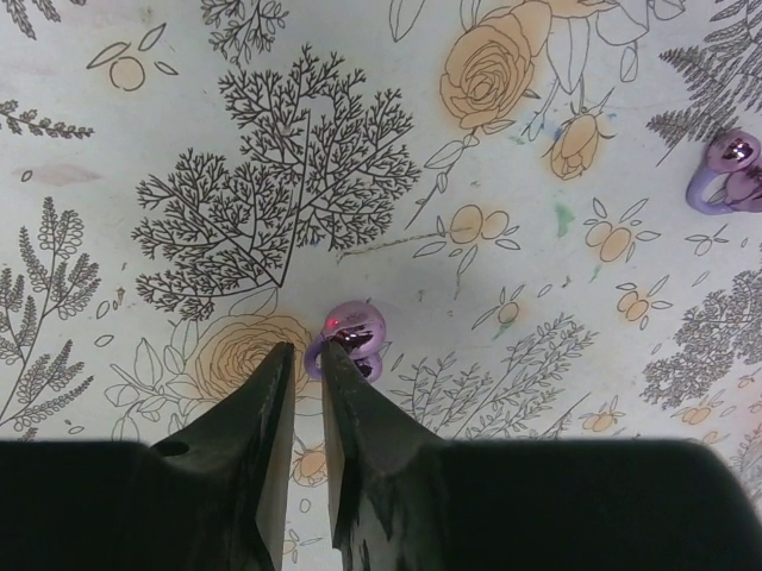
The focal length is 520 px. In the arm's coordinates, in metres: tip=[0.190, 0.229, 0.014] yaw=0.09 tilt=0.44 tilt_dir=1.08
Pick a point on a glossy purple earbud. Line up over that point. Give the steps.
Glossy purple earbud: pixel (355, 321)
Going straight down, the gripper lands at: (296, 330)
Error right in the image ≈ 0.018 m
Error up in the image ≈ 0.002 m
Image right, in the arm's axes = (cos(yaw), sin(yaw)) = (cos(0.09), sin(0.09)) = (0.996, 0.090)
Image up, in the arm's axes = (-sin(yaw), cos(yaw)) = (-0.090, 0.996)
Move = error right · image right + error up · image up = 0.018 · (0.996, 0.090) + 0.002 · (-0.090, 0.996) = (0.018, 0.004) m
Goal = tip + move = (0.190, 0.229) + (0.018, 0.004) = (0.208, 0.233) m
Distance to move = √(0.018² + 0.004²) = 0.018 m
Lined up to begin with (within 0.02 m)? 0.018 < 0.02, so yes
